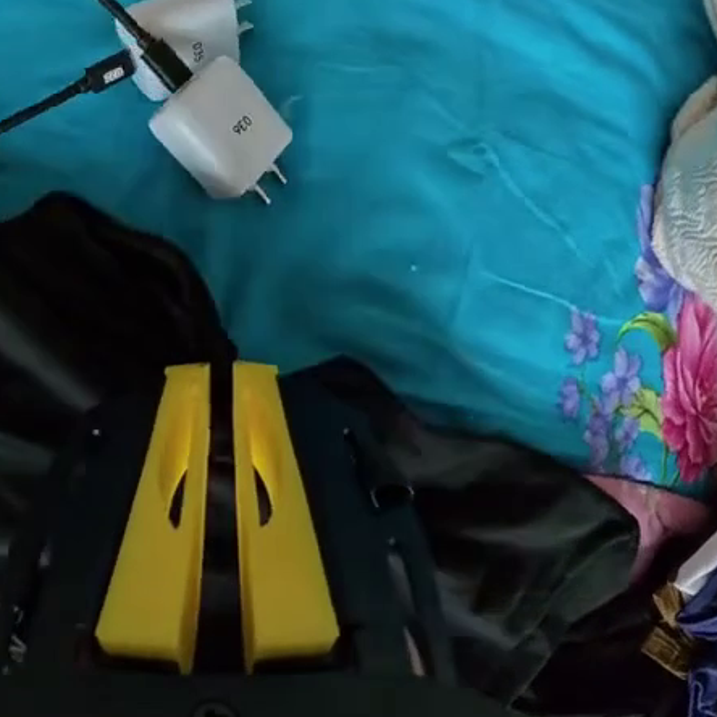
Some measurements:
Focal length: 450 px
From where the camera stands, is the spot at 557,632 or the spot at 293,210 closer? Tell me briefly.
The spot at 293,210, I think.

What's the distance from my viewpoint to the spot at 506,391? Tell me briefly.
About 28.4 centimeters from the camera.

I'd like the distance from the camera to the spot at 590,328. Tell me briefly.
Close to 29.5 centimeters.

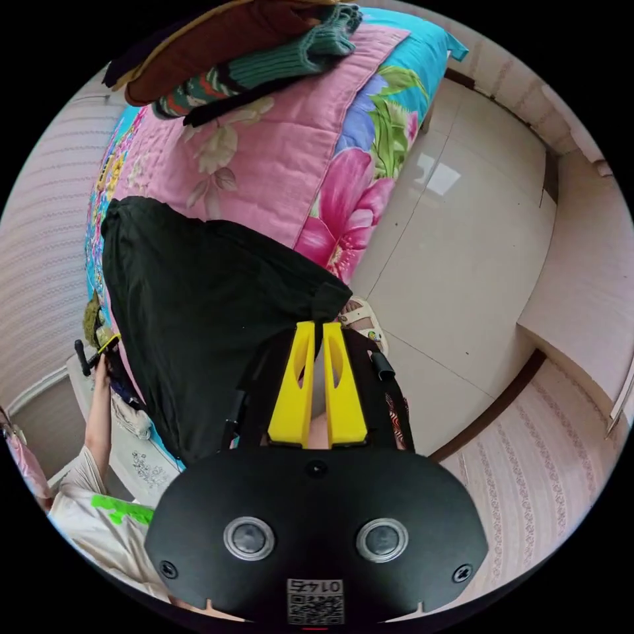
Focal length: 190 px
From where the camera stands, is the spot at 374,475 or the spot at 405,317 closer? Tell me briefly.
The spot at 374,475, I think.

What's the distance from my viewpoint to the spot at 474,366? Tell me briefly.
About 87.2 centimeters from the camera.

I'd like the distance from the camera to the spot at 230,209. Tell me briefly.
Close to 25.2 centimeters.

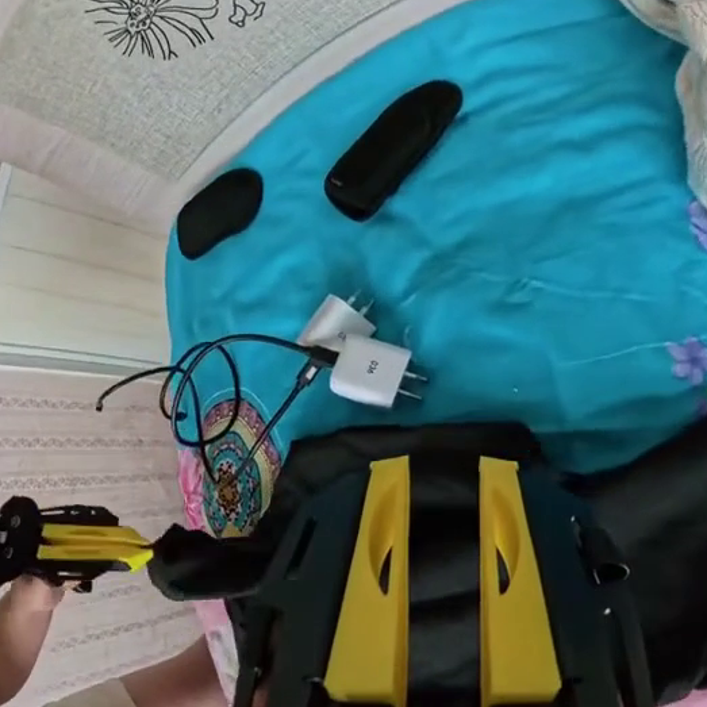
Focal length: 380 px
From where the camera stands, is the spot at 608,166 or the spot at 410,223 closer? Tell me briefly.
The spot at 608,166, I think.

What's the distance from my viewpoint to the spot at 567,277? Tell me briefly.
About 25.8 centimeters from the camera.

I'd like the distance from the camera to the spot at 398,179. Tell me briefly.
Close to 38.0 centimeters.

